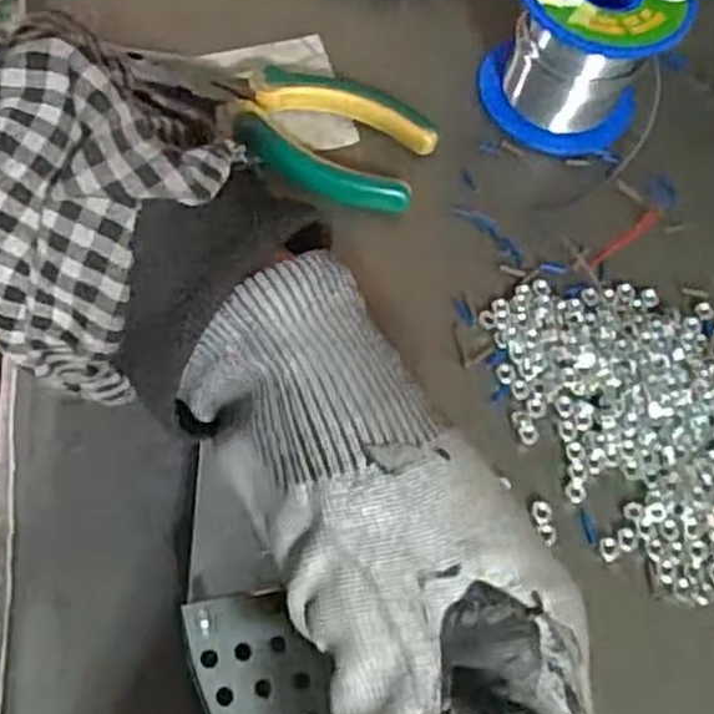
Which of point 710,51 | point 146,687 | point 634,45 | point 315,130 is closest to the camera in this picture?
point 146,687

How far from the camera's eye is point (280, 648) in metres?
0.262

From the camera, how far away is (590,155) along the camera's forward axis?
37.7 cm

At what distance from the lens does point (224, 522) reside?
273mm

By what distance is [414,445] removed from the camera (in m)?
0.198

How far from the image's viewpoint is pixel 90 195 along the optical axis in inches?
8.02

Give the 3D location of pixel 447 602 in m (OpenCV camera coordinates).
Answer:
(0.017, 0.048, 0.188)

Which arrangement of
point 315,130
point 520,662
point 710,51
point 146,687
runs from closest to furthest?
point 520,662 → point 146,687 → point 315,130 → point 710,51

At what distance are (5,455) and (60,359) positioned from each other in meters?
0.077

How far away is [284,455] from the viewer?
0.195 metres

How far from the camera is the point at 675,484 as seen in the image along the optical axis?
0.326m

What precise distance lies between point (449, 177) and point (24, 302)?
198mm

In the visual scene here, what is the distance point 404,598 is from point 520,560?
0.029 metres

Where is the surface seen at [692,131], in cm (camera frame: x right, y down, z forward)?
(14.0, -9.6, 38.4)

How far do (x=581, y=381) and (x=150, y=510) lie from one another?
15.9cm

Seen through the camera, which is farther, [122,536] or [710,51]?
[710,51]

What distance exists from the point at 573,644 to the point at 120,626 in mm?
147

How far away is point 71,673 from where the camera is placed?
27.6 cm

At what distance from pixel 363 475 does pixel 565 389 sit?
16.1cm

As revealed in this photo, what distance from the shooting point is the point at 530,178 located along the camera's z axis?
37.1cm

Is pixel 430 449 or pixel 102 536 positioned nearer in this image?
pixel 430 449

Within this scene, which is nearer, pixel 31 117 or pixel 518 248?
pixel 31 117

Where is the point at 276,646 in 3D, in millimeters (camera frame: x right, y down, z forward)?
(-24, 81, 262)
